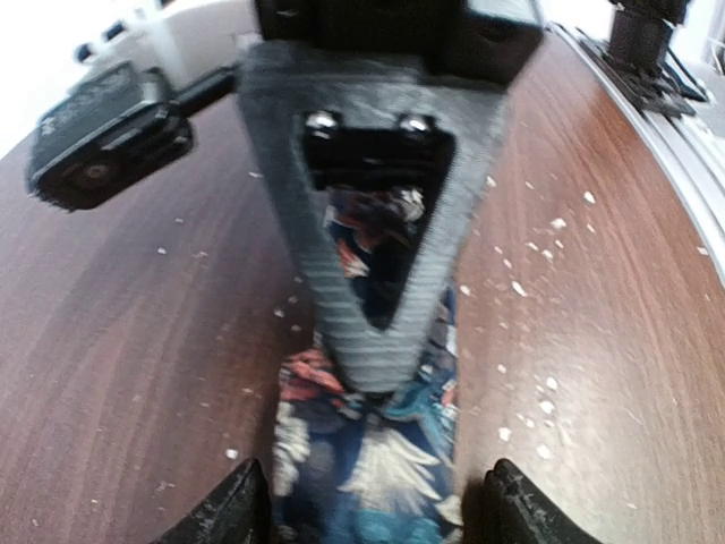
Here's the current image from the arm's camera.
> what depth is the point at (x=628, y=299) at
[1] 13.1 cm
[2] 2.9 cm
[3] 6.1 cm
1
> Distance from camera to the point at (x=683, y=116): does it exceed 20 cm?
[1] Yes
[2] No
1
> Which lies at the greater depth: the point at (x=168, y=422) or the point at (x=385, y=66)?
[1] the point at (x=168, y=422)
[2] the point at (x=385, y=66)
1
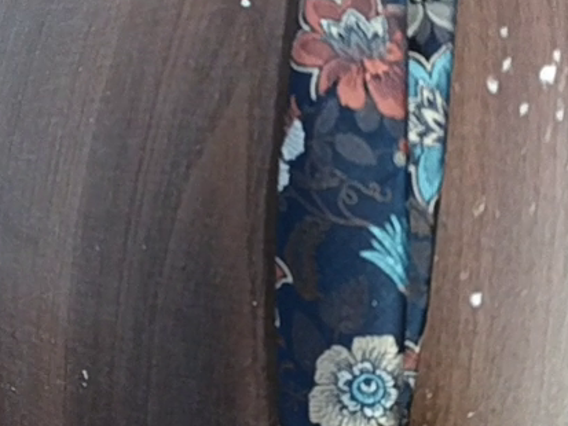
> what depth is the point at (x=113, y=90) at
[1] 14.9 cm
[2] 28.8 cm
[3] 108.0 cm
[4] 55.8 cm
1
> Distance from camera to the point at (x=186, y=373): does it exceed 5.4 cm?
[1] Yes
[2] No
1
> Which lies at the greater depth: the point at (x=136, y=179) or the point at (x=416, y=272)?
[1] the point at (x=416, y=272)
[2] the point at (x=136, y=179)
2
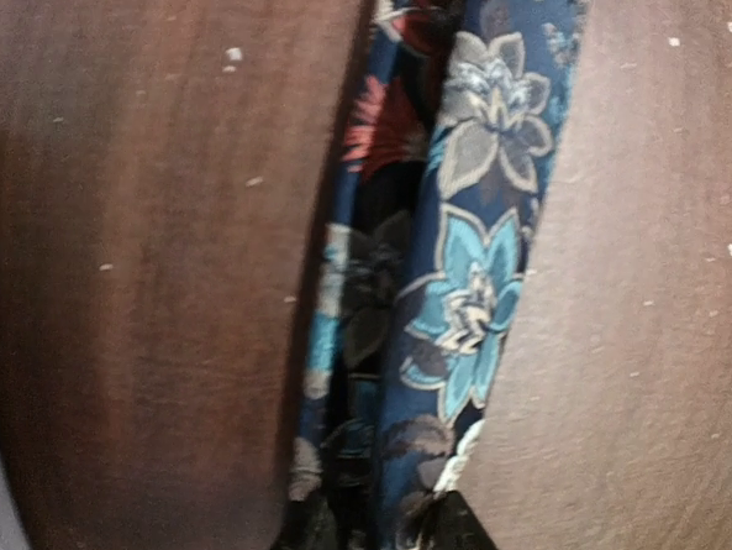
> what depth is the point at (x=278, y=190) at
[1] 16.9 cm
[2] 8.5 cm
2
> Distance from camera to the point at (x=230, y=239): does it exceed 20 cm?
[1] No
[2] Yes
1
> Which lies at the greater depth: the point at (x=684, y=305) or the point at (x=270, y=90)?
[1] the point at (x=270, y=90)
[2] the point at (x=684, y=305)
2
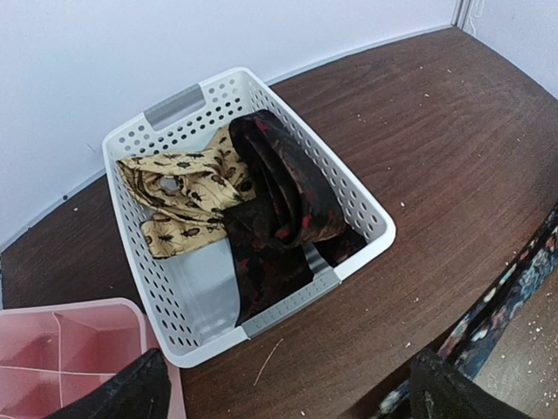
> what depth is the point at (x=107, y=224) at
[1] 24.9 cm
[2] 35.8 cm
2
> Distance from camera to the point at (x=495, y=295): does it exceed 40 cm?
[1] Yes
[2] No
2
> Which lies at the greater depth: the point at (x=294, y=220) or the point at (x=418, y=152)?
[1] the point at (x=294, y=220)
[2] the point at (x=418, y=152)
2
